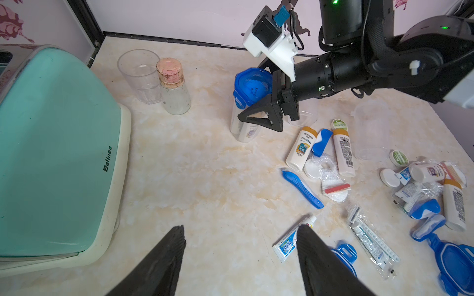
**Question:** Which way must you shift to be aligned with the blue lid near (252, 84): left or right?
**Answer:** right

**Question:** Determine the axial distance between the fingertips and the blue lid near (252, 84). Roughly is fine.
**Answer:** 24 centimetres

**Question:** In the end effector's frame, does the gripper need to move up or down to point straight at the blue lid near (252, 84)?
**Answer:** up

